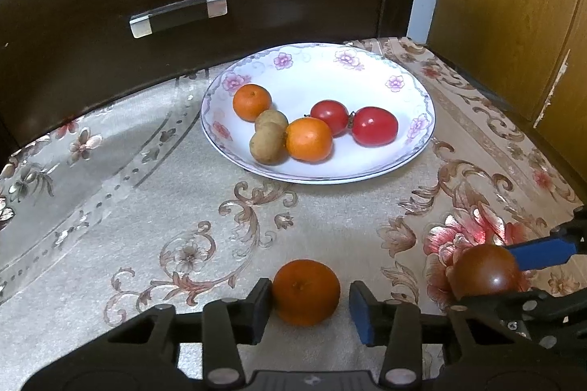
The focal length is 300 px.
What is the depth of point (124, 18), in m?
0.192
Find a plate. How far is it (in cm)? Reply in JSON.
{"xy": [300, 75], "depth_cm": 27.0}
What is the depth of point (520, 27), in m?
0.481
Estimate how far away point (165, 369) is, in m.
0.057
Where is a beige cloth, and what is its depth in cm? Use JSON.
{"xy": [121, 212], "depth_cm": 19.3}
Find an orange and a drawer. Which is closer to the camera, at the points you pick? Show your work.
Orange: at (305, 290), depth: about 14.1 cm
Drawer: at (319, 0), depth: about 26.2 cm
Comparison: 14.1 < 26.2
Closer: orange
